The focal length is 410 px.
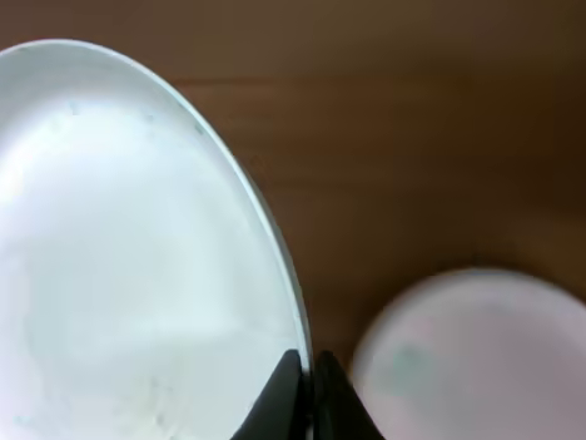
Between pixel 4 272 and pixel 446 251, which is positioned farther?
pixel 446 251

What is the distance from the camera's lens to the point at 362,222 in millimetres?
317

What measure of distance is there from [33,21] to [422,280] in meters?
0.429

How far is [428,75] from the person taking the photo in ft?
1.163

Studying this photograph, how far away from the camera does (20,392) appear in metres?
0.138

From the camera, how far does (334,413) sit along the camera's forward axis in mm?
63

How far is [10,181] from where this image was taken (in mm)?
134

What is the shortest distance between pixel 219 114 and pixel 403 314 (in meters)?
0.227

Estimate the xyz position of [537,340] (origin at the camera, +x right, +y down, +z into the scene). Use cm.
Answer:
(16.6, 8.1, 26.7)

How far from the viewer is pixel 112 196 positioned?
0.385 feet

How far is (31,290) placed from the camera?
134mm

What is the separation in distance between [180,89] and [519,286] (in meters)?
0.322

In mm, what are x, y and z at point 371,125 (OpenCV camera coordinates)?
(67, -80, 344)

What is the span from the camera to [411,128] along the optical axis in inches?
13.39

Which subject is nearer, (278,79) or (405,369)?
(405,369)

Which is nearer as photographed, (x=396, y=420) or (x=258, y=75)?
(x=396, y=420)

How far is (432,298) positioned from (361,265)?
0.057 metres
